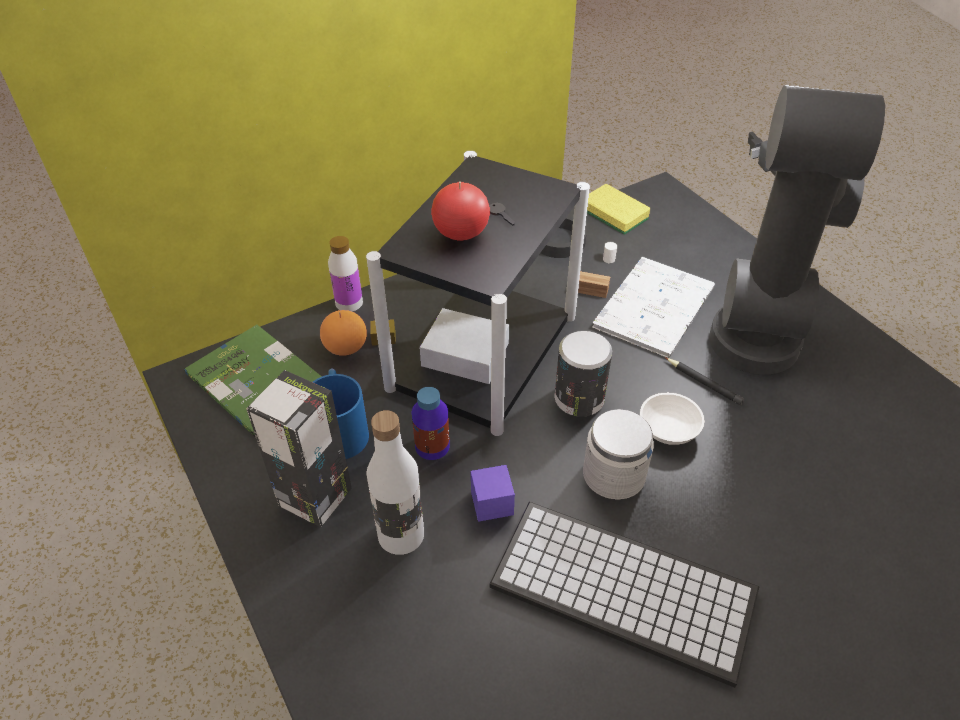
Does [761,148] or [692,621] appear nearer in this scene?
[692,621]

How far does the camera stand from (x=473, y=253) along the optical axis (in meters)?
1.040

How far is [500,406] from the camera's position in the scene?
111.4 centimetres

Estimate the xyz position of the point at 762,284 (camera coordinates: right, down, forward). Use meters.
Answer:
(0.405, -0.108, 1.160)

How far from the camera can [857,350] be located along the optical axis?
1.273 m

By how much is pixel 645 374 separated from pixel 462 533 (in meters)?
0.392

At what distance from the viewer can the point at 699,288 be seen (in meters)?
1.360

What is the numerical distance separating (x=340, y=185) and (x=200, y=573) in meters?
0.888

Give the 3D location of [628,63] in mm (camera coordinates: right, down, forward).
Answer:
(617, -1233, 3365)

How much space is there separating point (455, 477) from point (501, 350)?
0.653 ft

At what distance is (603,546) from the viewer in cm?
101.9

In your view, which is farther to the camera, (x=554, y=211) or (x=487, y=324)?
(x=487, y=324)

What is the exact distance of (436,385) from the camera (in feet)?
3.951

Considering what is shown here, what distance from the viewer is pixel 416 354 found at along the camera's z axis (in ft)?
4.097

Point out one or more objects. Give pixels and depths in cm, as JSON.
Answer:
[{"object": "bottle", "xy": [344, 275], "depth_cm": 128.4}]

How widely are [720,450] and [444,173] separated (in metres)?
0.936

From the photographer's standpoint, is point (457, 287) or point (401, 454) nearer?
point (401, 454)

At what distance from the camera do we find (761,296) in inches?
45.92
